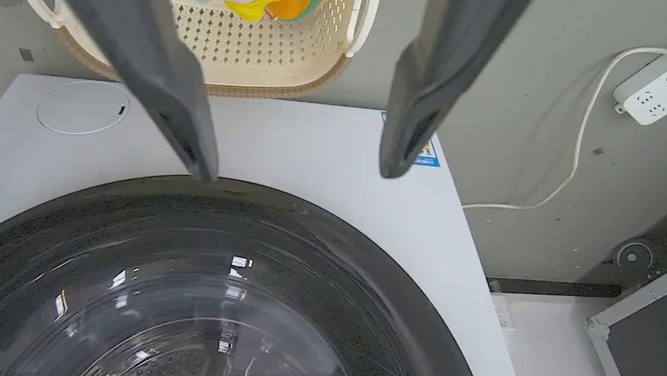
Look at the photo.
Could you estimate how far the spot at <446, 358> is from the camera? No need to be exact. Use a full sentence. Along the camera's viewing axis, the spot at <446, 358> is 0.36 m out.
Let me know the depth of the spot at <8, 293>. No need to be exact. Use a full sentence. The spot at <8, 293> has a depth from the camera of 0.30 m.
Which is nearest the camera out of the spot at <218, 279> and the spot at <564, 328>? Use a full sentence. Between the spot at <564, 328> and the spot at <218, 279>, the nearer to the camera turns out to be the spot at <218, 279>.
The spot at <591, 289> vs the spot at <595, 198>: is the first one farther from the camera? Yes
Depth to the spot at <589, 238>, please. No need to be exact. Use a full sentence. As far as I can tell, the spot at <589, 238> is 1.06 m from the camera.
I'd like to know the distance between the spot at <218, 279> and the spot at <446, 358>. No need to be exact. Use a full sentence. In the real scene, the spot at <218, 279> and the spot at <446, 358> are separated by 0.22 m, point to point.
